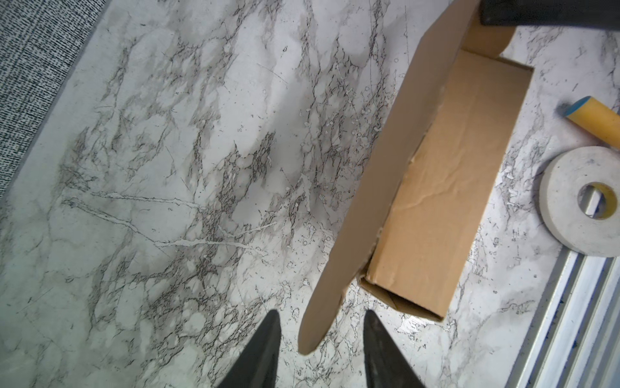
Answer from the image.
Input: Which direction in the picture, left or right, would the white tape roll seen at [567, 175] travel if it were pushed directly toward the gripper?
Output: left
Input: For someone facing the lens head-on, which arm, left or right, would have to reach across their body to touch the box seen at [414, 214]?
Output: right
